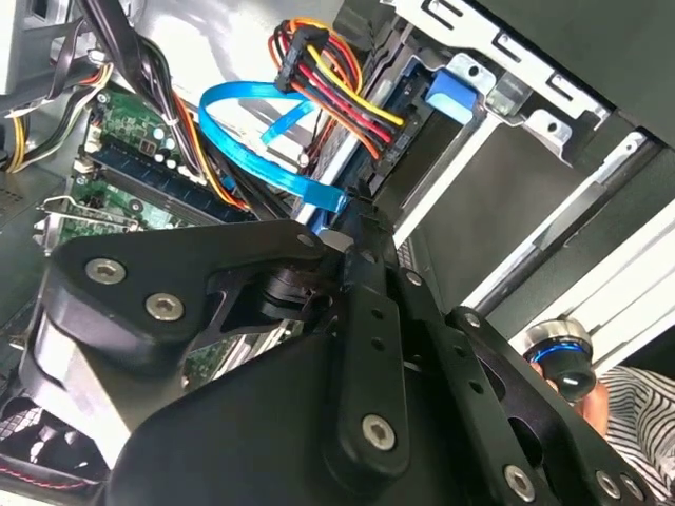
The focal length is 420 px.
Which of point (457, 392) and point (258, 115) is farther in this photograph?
point (258, 115)

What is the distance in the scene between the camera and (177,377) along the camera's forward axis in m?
0.07

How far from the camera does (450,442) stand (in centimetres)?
7.6

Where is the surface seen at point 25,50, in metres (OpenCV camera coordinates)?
(-0.149, -0.097, 0.199)

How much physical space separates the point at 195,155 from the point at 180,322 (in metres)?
0.20

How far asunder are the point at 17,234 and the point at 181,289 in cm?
29.9

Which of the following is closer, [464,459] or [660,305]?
[464,459]

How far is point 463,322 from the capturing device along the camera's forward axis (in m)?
0.11

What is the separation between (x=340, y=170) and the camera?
0.17 metres

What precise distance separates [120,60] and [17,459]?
11.09 inches

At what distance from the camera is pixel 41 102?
22.7 centimetres

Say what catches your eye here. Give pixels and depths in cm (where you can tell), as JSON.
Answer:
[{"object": "striped sleeve", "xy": [643, 423], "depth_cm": 66.7}, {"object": "looped blue data cable", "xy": [250, 160]}]

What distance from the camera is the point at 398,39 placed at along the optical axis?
0.629ft

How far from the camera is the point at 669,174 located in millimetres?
139

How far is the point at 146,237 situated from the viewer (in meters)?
0.08

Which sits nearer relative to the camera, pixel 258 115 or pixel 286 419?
pixel 286 419

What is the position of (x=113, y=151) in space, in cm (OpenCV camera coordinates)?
(-15.8, -7.1, 29.5)

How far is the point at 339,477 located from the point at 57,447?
13.34 inches
